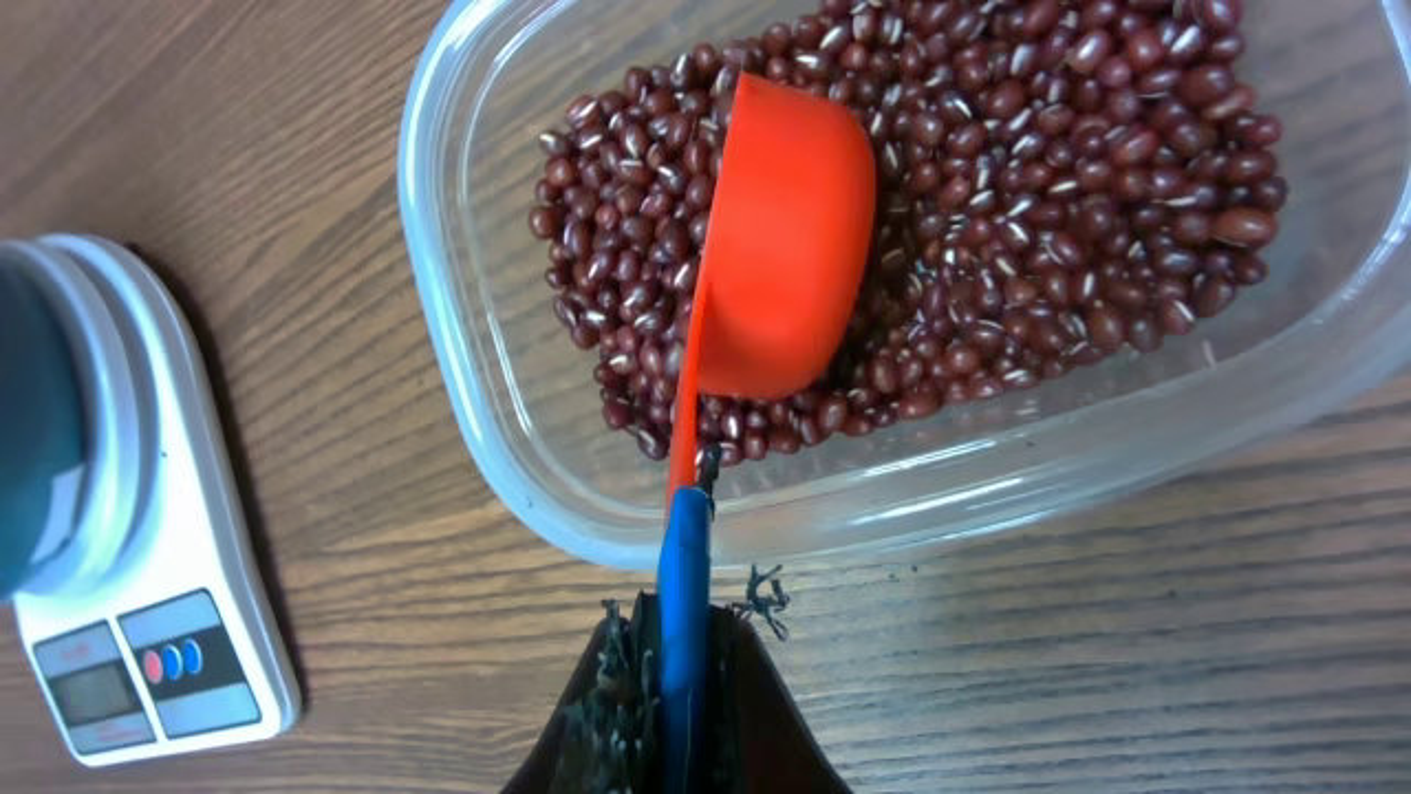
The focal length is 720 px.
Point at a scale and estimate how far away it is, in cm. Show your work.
Location: (155, 647)
Edge pixels: (35, 241), (186, 750)
Size in pixels = sqrt((186 - 35)**2 + (750 - 241)**2) = 531 px
Physical size ~ 20.9 cm
Distance = focal length * physical size / size in pixels = 720 * 20.9 / 531 = 28.3 cm
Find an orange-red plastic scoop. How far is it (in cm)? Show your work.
Location: (796, 188)
Edge pixels: (698, 287), (847, 318)
Size in pixels = sqrt((847 - 698)**2 + (318 - 287)**2) = 152 px
Physical size ~ 2.9 cm
Distance = focal length * physical size / size in pixels = 720 * 2.9 / 152 = 13.7 cm
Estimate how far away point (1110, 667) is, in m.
0.161
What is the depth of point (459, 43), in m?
0.131
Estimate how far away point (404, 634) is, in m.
0.254
